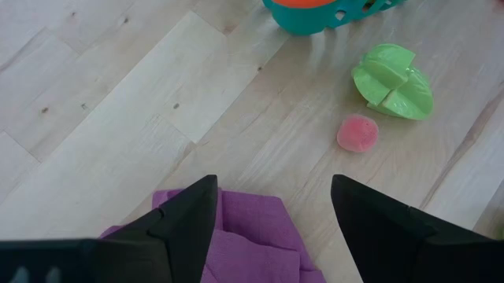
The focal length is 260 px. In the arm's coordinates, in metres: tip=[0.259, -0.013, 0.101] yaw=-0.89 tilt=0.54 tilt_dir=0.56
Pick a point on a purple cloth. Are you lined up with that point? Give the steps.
Purple cloth: at (236, 244)
Where the gripper would land: (257, 189)
Offset right in the picture ~ -0.018 m
Offset up in the picture ~ -0.035 m
Picture right, in the arm's axes = (cos(yaw), sin(yaw)) = (cos(-0.89), sin(-0.89)) = (0.629, -0.777)
Picture up, in the arm's axes = (-sin(yaw), cos(yaw)) = (0.777, 0.629)
Move = offset right * picture right + offset up * picture up = -0.018 * (0.629, -0.777) + (-0.035) * (0.777, 0.629) = (-0.039, -0.008) m
Goal = tip + move = (0.259, -0.013) + (-0.039, -0.008) = (0.220, -0.021) m
Distance to move = sqrt((-0.039)**2 + (-0.008)**2) = 0.040 m
Lined up (within 0.02 m)? 0.040 >= 0.02, so no
